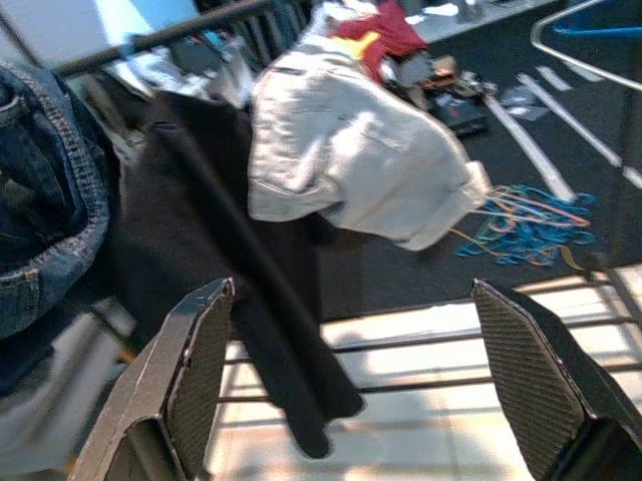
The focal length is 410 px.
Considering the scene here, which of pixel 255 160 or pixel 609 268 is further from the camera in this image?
pixel 609 268

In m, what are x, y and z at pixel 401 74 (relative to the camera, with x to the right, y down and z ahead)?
(0.265, -0.510, 1.294)

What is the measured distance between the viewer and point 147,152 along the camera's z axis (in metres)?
0.403

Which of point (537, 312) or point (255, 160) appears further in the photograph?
point (255, 160)

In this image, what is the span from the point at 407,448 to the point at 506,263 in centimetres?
49.3

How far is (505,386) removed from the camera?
9.7 cm

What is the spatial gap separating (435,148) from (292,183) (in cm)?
14.7

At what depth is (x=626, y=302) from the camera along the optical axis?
2.598 ft

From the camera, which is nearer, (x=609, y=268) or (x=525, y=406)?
(x=525, y=406)

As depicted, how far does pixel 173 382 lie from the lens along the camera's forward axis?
7.3 cm

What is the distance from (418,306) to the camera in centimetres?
102.5

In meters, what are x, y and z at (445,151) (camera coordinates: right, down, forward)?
(0.125, -0.082, 0.399)

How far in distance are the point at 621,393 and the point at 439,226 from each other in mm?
396

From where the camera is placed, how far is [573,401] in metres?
0.071

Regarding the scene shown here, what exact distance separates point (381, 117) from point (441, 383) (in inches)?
27.91

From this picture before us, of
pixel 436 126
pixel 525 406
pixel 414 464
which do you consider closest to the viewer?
pixel 525 406

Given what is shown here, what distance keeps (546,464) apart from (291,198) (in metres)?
0.363

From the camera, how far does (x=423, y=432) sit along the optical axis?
2.805ft

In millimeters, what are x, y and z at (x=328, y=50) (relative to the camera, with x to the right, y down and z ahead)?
(10, -189, 418)

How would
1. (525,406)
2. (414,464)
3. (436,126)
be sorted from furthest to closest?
(414,464) > (436,126) > (525,406)

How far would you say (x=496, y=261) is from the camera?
101.9 centimetres

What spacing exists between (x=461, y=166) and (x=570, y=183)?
896 millimetres

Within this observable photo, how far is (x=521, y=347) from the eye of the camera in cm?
8.9
